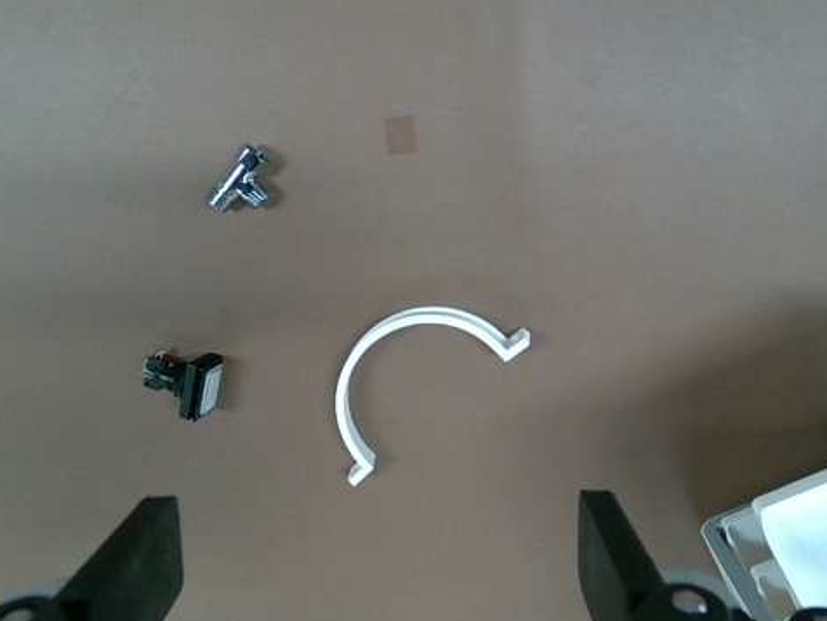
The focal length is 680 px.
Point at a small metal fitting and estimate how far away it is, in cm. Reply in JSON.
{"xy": [240, 183], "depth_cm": 53.4}
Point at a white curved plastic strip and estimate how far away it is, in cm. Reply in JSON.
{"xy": [508, 347], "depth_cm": 54.9}
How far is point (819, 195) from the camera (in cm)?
53.2
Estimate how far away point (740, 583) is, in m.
0.521
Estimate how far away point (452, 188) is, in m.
0.542
